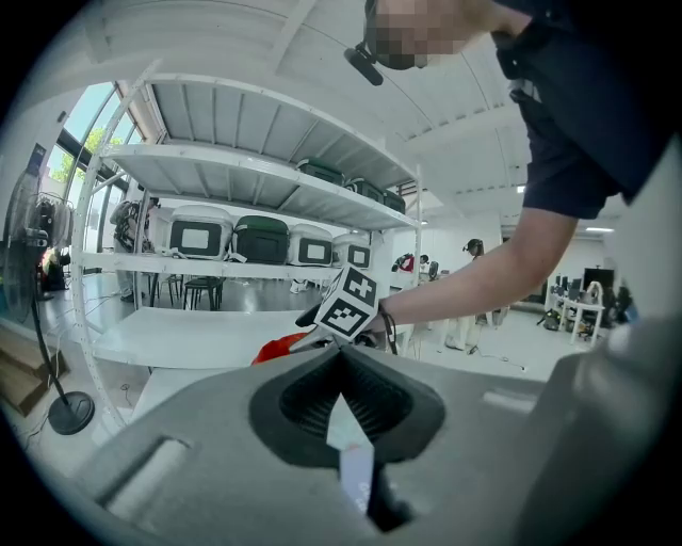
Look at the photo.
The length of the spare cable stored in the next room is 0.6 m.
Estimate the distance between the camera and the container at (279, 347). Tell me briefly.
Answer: About 1.2 feet.
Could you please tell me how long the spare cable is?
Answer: It is 0.6 m.
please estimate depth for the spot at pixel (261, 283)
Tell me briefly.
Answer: Roughly 14.3 feet from the viewpoint.
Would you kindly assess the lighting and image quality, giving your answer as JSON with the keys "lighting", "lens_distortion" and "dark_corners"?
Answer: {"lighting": "bright", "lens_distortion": "strong fisheye", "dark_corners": true}
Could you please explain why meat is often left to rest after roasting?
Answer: Resting lets the juices settle back through the meat, so less is lost when it is sliced.
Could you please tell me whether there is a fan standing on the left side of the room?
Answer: Yes, there is a black standing fan on the left.
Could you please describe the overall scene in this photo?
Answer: This is a wide fisheye view of a bright indoor room with white metal shelving that holds several dark and light cases. A person in a dark short-sleeved shirt leans in from the right, with an arm reaching towards a cube marked with black-and-white patterns. Grey and black gripper parts fill the foreground, and desks and other people can be seen further back.
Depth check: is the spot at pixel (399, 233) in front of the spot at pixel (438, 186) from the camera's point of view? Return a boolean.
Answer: False
